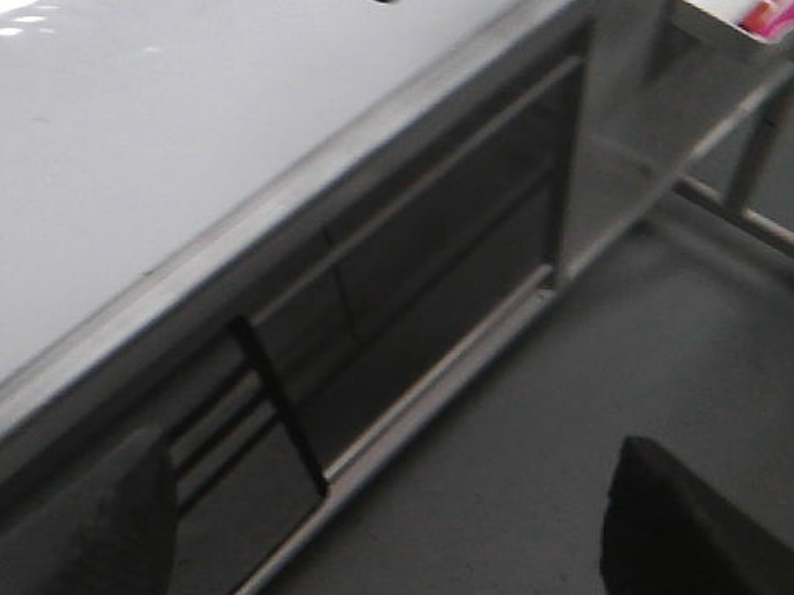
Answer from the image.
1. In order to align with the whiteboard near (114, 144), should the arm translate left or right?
For the whiteboard near (114, 144), it's left.
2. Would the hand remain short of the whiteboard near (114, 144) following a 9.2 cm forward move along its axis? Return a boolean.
True
